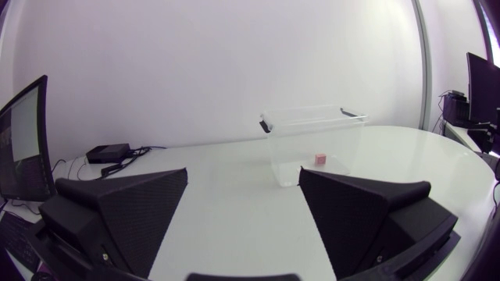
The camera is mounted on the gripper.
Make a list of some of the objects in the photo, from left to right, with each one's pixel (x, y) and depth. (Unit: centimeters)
- black power adapter box: [109, 153]; 63.3 cm
- clear plastic bin: [317, 138]; 39.2 cm
- small red cube: [319, 158]; 42.1 cm

